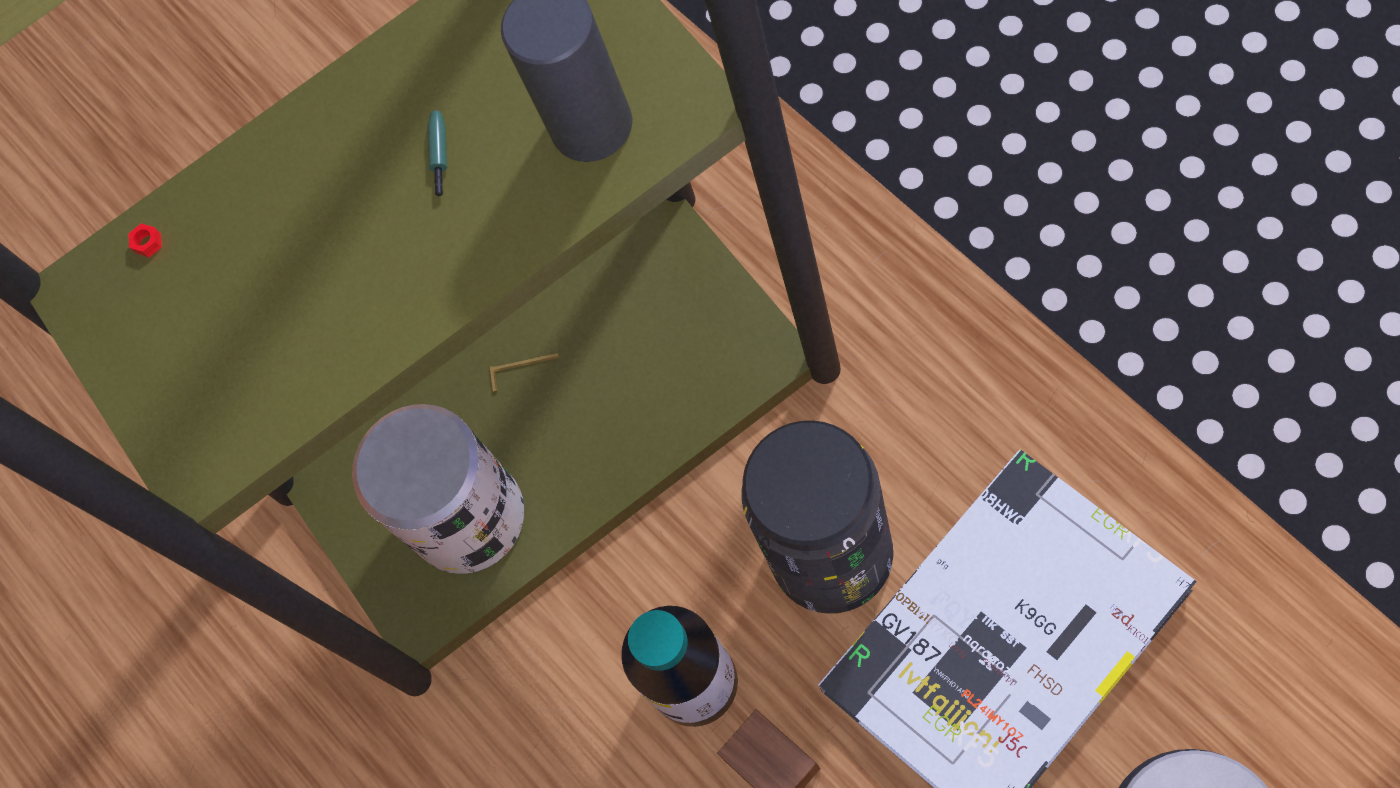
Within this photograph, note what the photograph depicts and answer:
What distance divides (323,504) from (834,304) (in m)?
0.35

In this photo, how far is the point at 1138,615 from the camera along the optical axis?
972 millimetres

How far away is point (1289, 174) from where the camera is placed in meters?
1.73

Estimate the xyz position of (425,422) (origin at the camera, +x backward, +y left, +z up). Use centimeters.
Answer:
(-96.9, 15.5, -1.6)

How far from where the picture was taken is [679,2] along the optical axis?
75.53 inches

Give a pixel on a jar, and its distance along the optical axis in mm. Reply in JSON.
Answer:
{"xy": [818, 516], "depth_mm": 888}

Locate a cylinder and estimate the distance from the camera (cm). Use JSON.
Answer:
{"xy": [568, 76], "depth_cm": 70.8}

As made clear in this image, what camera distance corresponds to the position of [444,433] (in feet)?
3.17

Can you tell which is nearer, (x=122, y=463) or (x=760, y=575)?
(x=760, y=575)

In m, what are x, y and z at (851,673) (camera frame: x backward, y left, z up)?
(-0.987, -0.087, -0.161)

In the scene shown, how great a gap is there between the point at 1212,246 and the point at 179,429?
1.22 meters

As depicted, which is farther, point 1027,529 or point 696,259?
point 696,259

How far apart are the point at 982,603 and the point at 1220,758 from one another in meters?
0.20

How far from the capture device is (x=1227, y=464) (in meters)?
1.64

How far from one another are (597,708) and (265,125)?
0.41m

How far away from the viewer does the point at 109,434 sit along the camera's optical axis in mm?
1144

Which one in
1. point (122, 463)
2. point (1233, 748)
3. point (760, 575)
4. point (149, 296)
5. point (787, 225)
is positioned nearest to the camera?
point (149, 296)

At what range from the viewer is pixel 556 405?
42.51 inches

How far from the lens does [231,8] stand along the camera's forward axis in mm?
1249
